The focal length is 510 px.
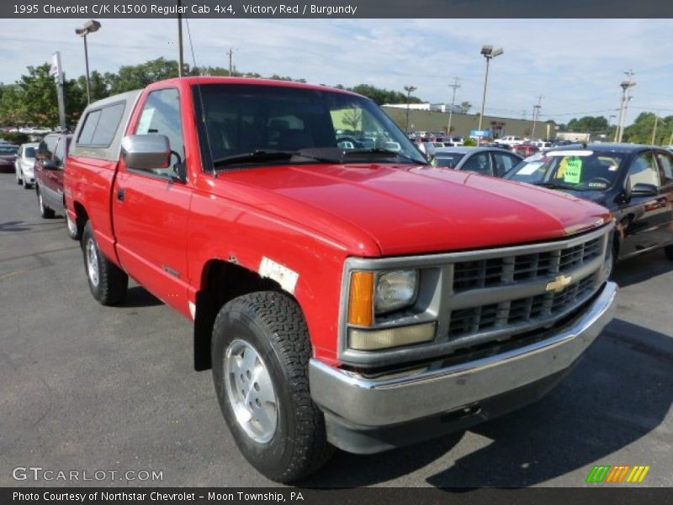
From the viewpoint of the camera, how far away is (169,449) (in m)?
2.79

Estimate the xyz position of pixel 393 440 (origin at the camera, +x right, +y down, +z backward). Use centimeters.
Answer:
(23, 75, -202)

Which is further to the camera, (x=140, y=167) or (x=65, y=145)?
(x=65, y=145)

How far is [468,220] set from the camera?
6.95 feet

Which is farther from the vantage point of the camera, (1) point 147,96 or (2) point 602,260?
(1) point 147,96

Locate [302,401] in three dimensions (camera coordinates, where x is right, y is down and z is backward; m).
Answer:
(-0.14, 0.62, -2.11)

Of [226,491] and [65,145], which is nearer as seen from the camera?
[226,491]

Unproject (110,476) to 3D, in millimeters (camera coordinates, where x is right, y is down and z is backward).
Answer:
(-1136, 1127, -2557)

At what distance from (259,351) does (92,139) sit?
12.0 feet

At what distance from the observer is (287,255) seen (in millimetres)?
2129

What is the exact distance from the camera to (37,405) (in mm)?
3201

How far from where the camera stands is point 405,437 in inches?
79.7

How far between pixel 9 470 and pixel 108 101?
3.49 meters

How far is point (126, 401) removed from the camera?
3270 mm

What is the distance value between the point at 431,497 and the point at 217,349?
1283 millimetres

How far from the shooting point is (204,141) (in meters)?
2.96

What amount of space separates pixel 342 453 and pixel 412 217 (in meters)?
1.43

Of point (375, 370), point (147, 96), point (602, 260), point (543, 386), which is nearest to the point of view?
point (375, 370)

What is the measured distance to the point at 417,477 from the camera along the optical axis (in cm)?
258

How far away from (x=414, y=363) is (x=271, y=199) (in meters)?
0.97

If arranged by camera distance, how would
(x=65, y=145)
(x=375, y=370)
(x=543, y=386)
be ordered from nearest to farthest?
(x=375, y=370) → (x=543, y=386) → (x=65, y=145)

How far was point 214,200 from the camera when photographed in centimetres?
266

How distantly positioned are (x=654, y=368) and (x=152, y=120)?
4.16m
